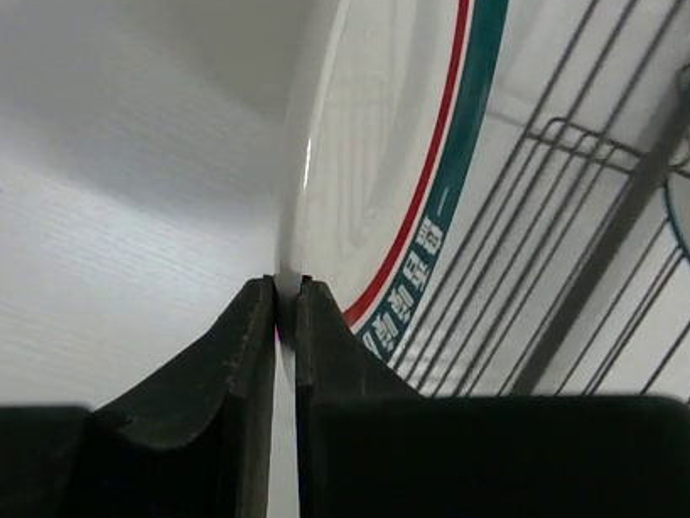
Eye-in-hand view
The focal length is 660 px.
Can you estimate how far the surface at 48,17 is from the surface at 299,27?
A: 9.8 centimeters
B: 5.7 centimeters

A

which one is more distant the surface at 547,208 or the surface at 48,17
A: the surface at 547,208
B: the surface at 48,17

A

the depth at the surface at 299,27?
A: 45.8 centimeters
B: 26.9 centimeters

B

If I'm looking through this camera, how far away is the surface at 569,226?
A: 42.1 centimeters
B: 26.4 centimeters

A

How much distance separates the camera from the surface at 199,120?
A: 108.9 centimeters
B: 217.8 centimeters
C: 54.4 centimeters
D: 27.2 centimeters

D

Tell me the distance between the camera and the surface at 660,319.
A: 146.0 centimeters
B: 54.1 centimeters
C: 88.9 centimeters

B

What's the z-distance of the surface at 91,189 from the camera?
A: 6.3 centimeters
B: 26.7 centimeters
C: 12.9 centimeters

B

